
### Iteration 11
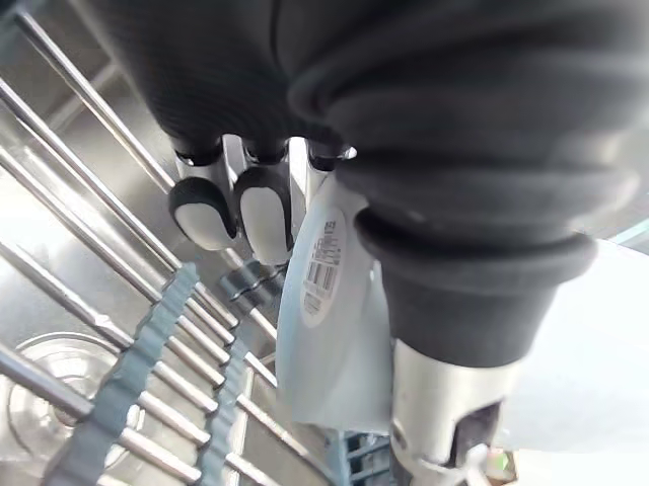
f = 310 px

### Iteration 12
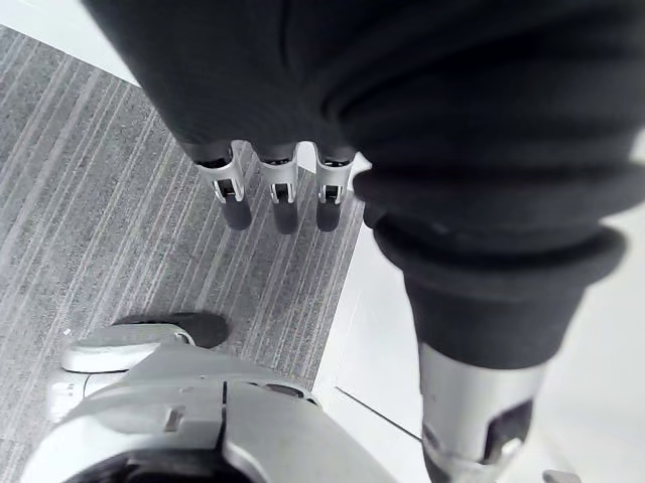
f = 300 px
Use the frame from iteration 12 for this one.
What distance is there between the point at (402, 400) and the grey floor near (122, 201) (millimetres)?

522 millimetres

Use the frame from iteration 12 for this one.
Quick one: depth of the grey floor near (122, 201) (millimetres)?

500 millimetres

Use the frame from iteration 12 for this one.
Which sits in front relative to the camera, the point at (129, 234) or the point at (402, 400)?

the point at (402, 400)

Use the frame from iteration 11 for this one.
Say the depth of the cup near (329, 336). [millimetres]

85 millimetres

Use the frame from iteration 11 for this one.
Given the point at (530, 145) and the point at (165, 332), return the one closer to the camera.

the point at (530, 145)

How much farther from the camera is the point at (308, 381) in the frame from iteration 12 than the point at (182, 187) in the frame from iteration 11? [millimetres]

490 millimetres

